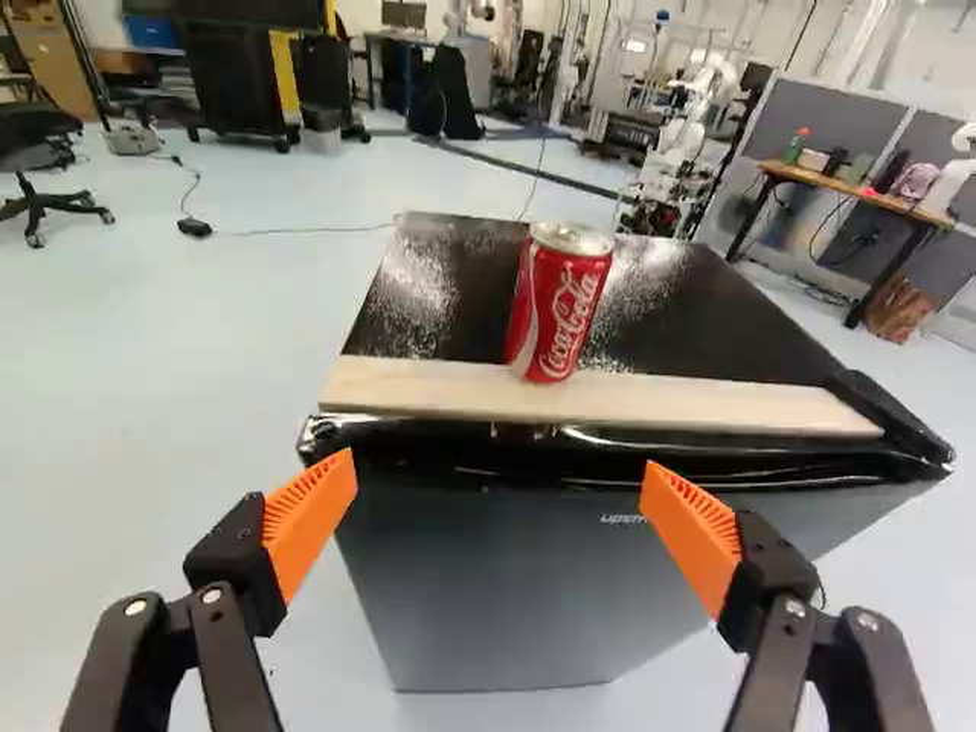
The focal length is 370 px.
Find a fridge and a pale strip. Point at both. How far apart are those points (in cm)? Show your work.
Fridge: at (504, 587), depth ≈ 36.0 cm
Pale strip: at (719, 401), depth ≈ 29.1 cm
Gap across the image ≈ 25.3 cm
Depth gap = 36.0 − 29.1 = 6.9 cm
Straight-line distance = √(gap across the image² + depth gap²) = √(25.3² + 6.9²) = 26.2 cm
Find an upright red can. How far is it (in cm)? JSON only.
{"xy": [560, 304], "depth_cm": 23.4}
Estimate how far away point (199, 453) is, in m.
1.049
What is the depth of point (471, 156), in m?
4.474
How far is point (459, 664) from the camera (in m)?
0.578
